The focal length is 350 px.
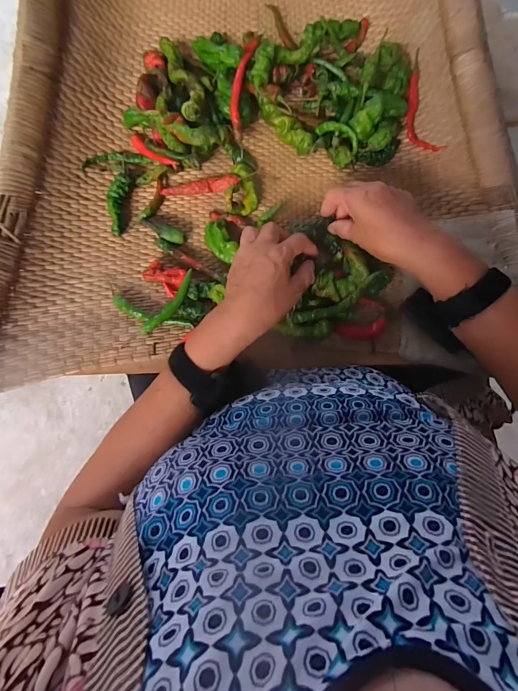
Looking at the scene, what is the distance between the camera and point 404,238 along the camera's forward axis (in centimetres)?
31.9

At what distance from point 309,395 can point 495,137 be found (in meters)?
0.371

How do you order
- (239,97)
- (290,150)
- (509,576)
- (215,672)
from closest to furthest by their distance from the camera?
(215,672) < (509,576) < (239,97) < (290,150)

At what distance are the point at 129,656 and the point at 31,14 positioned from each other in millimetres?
608

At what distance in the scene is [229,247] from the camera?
1.363ft

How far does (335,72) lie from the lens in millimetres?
420

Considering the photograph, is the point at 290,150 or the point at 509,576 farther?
the point at 290,150

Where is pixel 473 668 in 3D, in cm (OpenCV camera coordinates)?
(8.2, 11.8, 16.1)

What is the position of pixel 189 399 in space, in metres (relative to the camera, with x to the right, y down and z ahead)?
(-0.060, 0.041, 0.325)

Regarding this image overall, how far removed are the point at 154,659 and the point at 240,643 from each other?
4.1cm

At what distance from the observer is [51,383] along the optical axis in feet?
2.891

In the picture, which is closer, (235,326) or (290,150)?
(235,326)

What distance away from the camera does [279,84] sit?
427 mm

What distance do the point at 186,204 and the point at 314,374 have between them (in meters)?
0.283

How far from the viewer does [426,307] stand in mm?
361

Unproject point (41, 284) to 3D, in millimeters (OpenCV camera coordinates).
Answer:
(-253, -77, 406)

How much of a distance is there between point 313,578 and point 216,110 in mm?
511

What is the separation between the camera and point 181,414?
32.5 cm

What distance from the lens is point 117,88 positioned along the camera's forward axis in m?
0.449

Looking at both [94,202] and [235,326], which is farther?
[94,202]

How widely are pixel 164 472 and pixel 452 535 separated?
18.2 cm

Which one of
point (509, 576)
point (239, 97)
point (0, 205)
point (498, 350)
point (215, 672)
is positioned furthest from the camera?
point (239, 97)

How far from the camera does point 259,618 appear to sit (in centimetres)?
18.9
